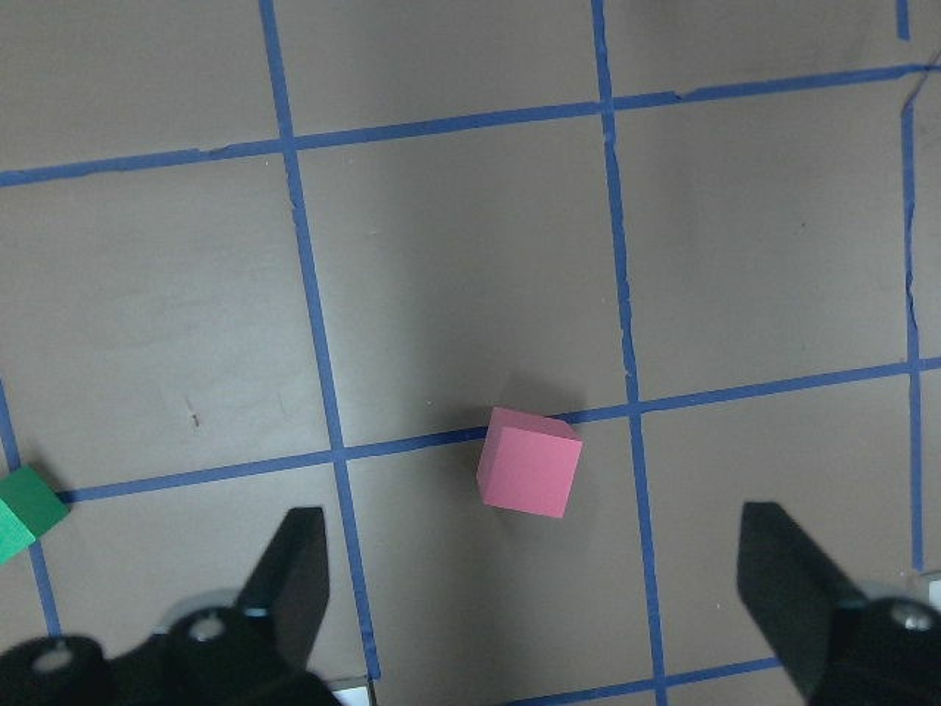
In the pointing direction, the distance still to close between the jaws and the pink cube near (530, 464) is 31.1 cm.
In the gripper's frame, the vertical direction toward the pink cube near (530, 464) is down.
